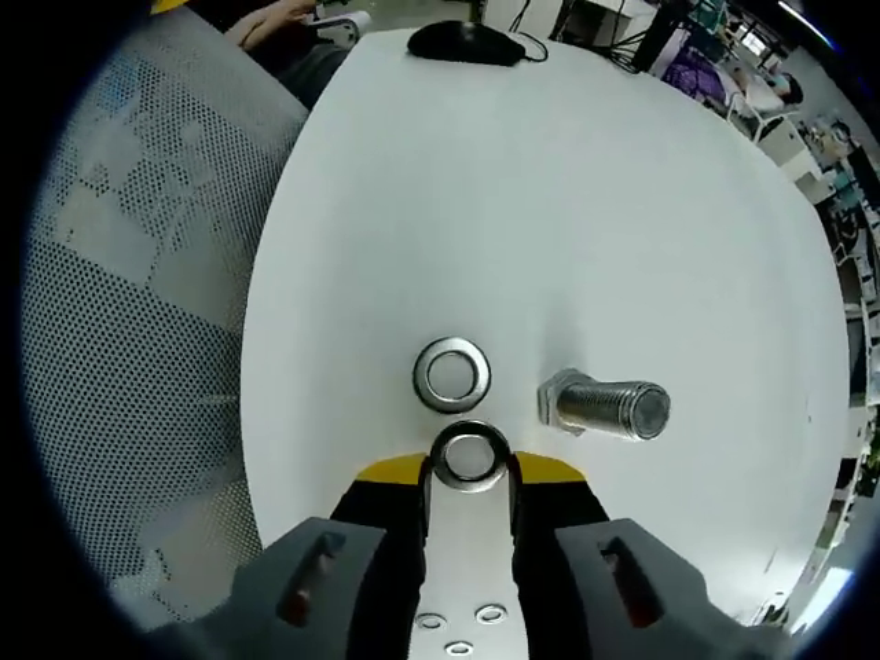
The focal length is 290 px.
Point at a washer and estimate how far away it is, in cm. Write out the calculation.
Pixel: (454, 344)
Edge pixels: (413, 375), (490, 375)
Size in the image = 490 - 413 = 77 px
Actual size ~ 3.7 cm
Distance from the camera = focal length * actual size / size in the image = 290 * 3.7 / 77 = 13.9 cm
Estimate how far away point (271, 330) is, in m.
0.14
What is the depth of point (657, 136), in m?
0.19
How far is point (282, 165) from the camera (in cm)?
17.3
